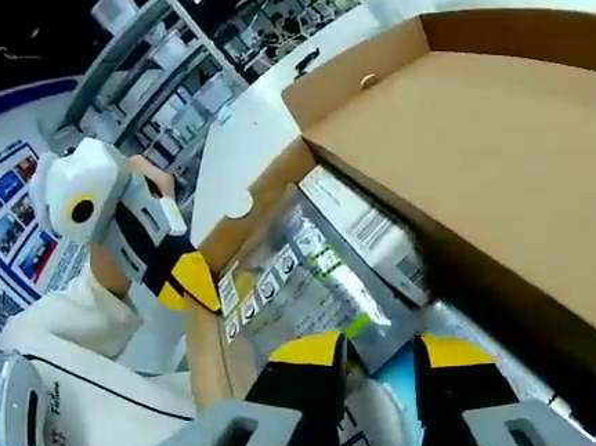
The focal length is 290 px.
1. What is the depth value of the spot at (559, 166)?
0.071 meters.
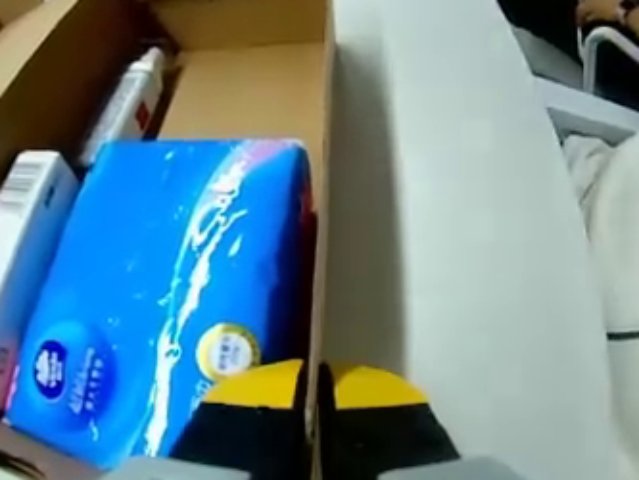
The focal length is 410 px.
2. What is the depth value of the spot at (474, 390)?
0.159 meters.
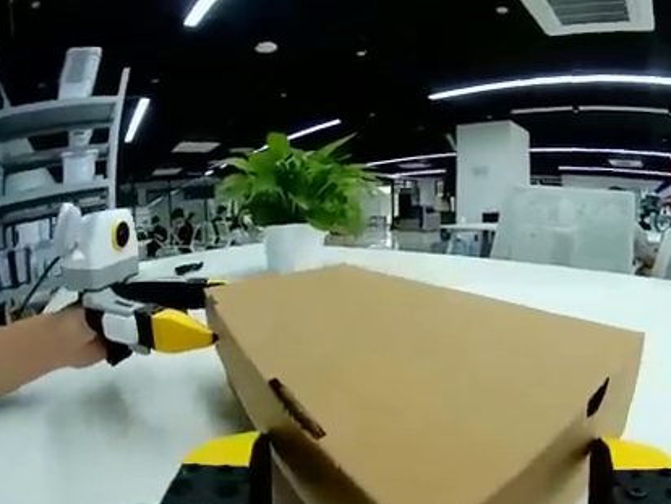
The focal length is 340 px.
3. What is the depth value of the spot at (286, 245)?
0.766 meters.
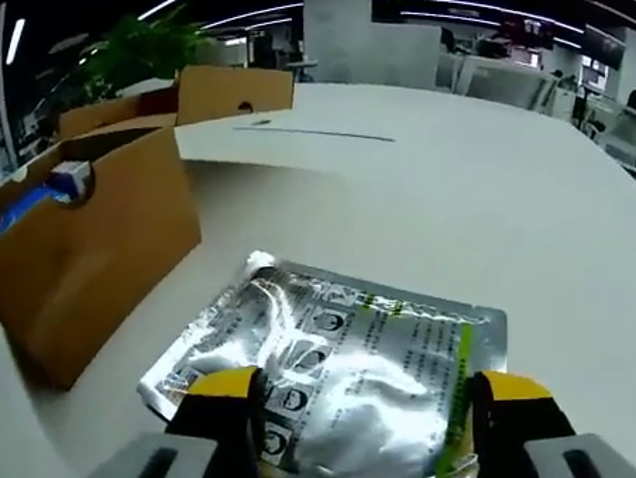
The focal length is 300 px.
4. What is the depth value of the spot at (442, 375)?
0.114 meters.
